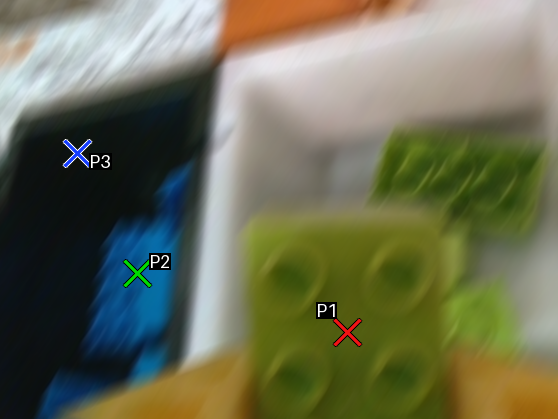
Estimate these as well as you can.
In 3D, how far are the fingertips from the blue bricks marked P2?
The fingertips are 171 millimetres from the blue bricks marked P2.

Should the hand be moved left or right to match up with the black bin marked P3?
I'd say left.

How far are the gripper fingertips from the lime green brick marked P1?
Something like 24 millimetres.

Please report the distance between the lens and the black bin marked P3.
The depth is 227 millimetres.

